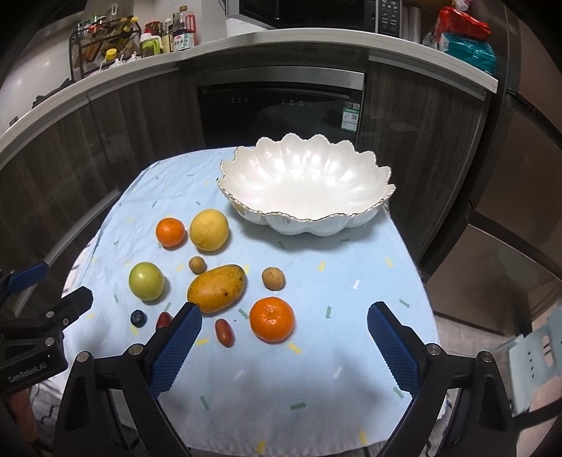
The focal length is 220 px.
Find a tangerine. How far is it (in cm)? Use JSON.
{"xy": [272, 316], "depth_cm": 19.6}
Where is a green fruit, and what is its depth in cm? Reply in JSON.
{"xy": [147, 281], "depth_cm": 21.4}
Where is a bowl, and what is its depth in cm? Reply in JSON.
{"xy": [293, 184], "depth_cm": 40.1}
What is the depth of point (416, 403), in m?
0.04
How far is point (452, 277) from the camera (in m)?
0.53
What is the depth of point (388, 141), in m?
0.49
